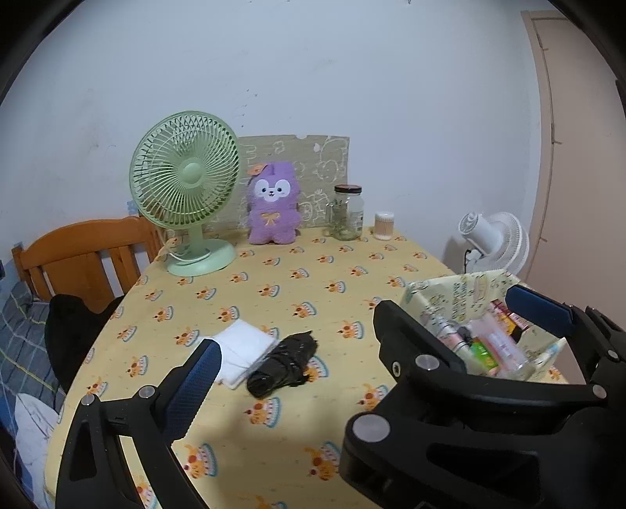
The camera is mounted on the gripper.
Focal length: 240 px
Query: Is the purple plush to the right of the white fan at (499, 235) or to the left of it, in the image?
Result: left
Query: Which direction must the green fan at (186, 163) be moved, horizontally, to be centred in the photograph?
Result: right
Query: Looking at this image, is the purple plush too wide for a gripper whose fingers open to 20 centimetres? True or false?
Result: false
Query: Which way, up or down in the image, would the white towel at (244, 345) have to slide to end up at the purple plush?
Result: up
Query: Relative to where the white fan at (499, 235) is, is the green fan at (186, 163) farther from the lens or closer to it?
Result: closer
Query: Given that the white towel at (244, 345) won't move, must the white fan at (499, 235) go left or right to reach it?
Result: left
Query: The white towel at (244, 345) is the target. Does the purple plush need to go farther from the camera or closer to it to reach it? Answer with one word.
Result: closer
